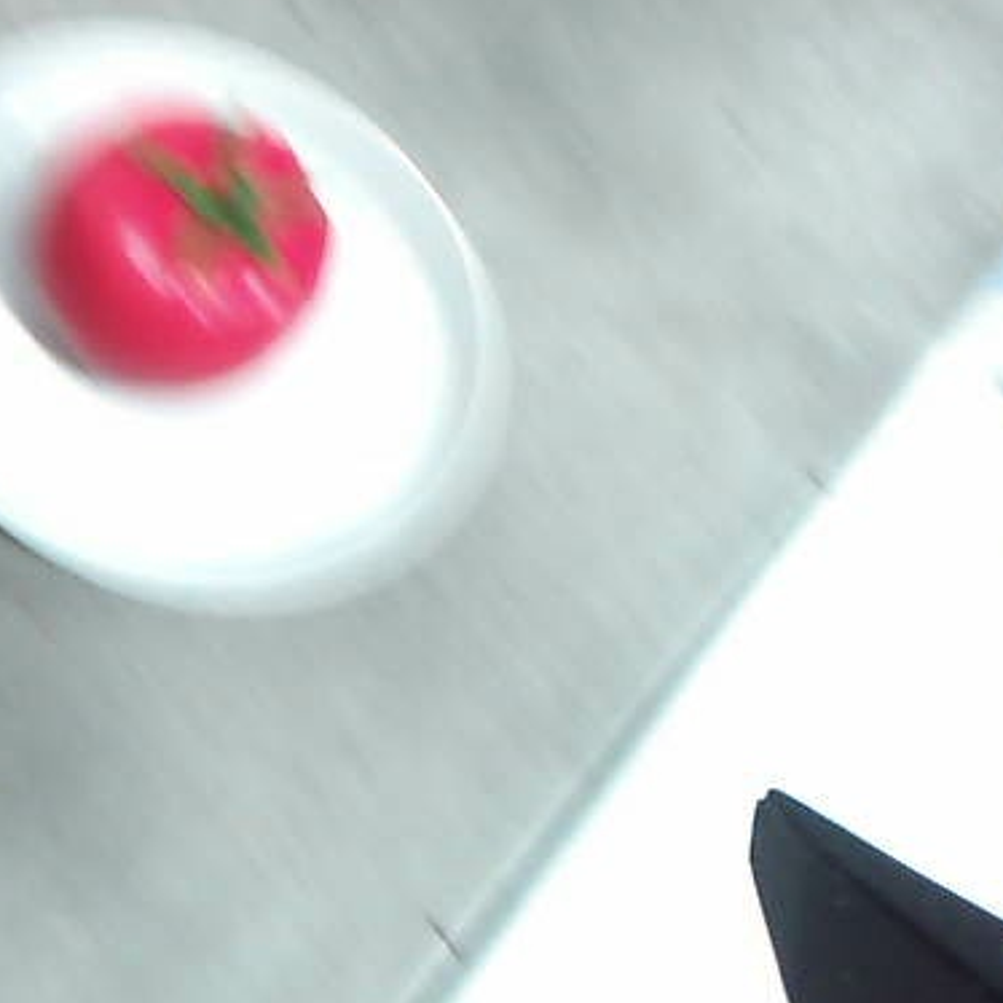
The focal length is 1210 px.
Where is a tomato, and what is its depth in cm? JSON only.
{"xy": [186, 240], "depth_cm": 30.3}
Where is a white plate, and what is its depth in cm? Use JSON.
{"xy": [269, 489], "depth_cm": 35.4}
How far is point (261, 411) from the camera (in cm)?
36.2
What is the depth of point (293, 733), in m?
0.33
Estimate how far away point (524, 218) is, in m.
0.43
